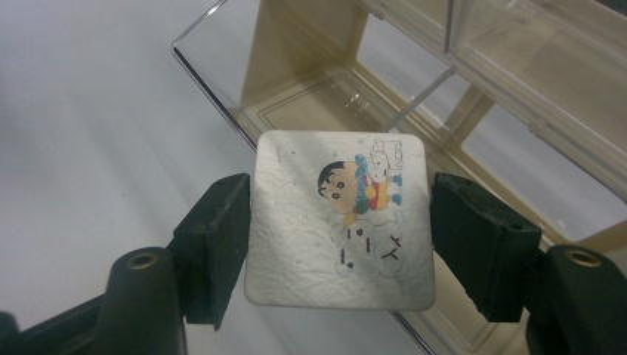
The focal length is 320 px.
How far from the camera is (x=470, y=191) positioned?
0.080 meters

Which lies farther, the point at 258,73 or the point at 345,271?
the point at 258,73

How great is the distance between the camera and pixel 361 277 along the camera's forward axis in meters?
0.082

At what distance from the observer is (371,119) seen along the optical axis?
0.282m

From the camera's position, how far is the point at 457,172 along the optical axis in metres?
0.264

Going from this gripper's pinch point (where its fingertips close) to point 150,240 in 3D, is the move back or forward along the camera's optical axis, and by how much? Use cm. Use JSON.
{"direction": "forward", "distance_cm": 9.1}

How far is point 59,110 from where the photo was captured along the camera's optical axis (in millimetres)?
249

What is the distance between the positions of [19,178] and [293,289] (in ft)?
0.769

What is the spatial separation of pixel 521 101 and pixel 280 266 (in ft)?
0.363

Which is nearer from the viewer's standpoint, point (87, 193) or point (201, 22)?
point (87, 193)

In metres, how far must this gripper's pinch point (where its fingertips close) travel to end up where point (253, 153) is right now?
0.145

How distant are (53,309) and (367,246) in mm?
189

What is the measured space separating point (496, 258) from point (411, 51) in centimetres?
33.1

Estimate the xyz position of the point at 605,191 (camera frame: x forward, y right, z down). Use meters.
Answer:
(0.273, 0.250, 0.012)

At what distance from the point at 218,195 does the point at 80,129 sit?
0.744ft

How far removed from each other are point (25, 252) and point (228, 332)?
130 millimetres

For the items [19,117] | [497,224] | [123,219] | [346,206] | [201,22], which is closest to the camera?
[497,224]

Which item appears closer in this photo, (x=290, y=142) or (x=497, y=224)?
(x=497, y=224)

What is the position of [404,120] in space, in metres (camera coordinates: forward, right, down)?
(0.284, 0.081, -0.050)

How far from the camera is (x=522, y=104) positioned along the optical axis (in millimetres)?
123

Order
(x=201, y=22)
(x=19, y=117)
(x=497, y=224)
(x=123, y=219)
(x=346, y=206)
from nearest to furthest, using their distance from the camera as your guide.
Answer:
1. (x=497, y=224)
2. (x=346, y=206)
3. (x=123, y=219)
4. (x=19, y=117)
5. (x=201, y=22)

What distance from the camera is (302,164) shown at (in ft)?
0.305

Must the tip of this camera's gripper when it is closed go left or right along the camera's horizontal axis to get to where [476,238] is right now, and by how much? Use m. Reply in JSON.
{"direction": "right", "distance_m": 0.028}

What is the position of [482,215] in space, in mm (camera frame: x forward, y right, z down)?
(70, 37, 8)

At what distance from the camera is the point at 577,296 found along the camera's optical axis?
0.052 metres

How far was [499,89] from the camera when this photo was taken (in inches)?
5.03

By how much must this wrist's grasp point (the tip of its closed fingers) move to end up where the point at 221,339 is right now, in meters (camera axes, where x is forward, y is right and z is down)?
(0.066, -0.060, 0.084)
